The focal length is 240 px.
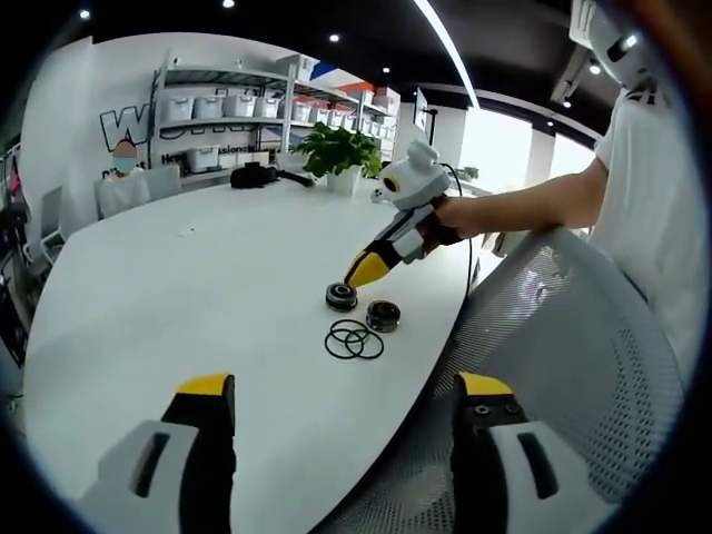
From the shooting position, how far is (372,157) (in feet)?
2.906

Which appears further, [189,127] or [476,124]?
[476,124]

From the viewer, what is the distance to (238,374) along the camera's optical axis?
197 mm

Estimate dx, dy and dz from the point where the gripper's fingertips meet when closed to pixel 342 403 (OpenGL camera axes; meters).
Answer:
(-0.012, -0.062, -0.073)

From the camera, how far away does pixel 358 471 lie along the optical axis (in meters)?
0.132

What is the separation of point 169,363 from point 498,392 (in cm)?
28.7

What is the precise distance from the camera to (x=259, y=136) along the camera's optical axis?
2.521 meters

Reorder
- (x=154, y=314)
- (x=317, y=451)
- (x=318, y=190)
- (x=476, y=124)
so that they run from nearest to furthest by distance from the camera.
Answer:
(x=317, y=451), (x=154, y=314), (x=318, y=190), (x=476, y=124)

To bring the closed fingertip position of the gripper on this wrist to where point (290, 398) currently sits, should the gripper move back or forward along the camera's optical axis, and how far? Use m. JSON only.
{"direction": "forward", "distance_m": 0.070}

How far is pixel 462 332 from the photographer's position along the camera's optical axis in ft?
1.074

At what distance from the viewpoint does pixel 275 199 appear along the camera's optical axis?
2.558 feet

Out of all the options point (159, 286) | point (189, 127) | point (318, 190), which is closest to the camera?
point (159, 286)

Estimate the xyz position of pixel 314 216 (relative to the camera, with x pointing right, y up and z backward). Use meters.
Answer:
(-0.105, 0.152, -0.643)

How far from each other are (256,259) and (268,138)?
9.845 feet

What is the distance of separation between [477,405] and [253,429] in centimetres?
17.4

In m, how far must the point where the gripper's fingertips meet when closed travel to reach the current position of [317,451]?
0.095

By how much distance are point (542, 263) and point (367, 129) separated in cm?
413.1

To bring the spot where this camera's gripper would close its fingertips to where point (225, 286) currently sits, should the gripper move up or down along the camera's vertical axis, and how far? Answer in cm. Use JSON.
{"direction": "up", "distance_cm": 3.4}

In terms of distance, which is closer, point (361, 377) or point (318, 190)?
point (361, 377)

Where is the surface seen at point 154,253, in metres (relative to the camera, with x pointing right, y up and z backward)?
(-0.430, 0.037, -0.376)

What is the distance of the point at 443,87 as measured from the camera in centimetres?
370.7

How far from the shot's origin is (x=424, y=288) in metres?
0.371

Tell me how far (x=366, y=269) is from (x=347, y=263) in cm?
15.5

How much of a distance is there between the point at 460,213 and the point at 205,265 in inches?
16.23

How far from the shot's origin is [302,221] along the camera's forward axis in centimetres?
58.9

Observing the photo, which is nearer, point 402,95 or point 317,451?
point 317,451

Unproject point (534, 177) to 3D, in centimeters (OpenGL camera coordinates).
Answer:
(418.1, 212.4, -383.9)
